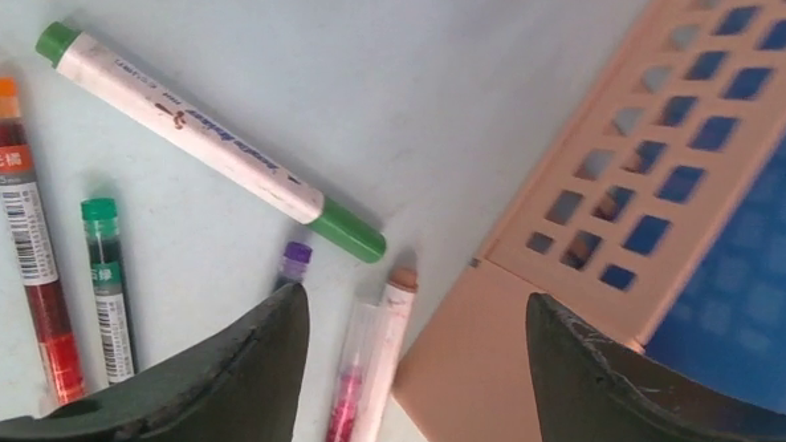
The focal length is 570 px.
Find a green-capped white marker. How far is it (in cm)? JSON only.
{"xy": [82, 57], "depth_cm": 15.1}
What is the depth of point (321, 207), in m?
0.193
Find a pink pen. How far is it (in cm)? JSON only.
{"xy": [363, 319], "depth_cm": 21.9}
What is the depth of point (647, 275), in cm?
17.5
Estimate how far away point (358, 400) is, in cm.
22.3
